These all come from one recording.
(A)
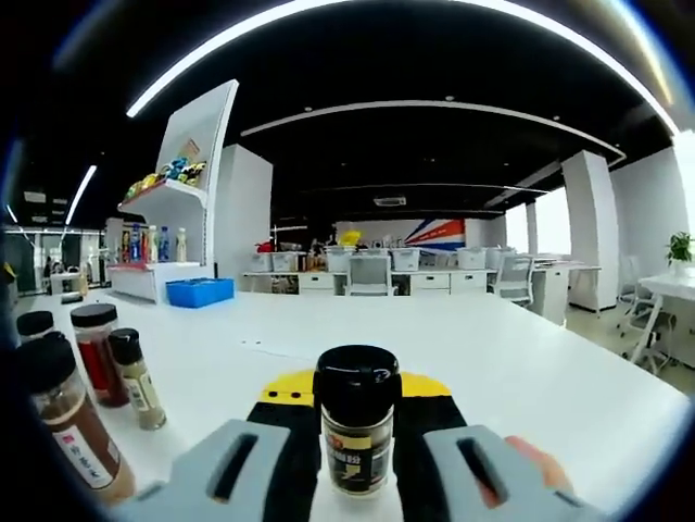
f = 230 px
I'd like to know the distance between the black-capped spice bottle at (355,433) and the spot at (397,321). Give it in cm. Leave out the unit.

52.4

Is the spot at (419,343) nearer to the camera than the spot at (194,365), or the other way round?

spot at (194,365)

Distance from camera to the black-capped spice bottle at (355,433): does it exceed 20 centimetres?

no

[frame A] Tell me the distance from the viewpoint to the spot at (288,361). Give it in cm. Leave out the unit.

35.3

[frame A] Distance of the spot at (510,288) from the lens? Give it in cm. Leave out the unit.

201.8

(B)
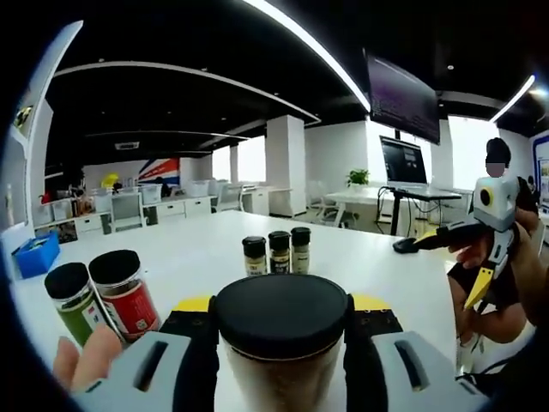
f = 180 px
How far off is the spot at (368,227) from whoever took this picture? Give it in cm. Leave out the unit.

301.3

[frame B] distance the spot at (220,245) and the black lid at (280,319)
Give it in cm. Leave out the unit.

52.7

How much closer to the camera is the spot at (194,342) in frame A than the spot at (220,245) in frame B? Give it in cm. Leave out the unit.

17.6

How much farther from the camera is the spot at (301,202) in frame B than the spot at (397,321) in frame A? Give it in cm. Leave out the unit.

393.7

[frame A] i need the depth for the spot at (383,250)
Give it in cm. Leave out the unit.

231.2

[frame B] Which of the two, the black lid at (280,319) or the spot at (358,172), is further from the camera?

spot at (358,172)

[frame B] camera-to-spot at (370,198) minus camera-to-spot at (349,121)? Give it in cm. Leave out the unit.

-240.7

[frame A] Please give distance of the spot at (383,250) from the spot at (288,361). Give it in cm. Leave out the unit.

201.3

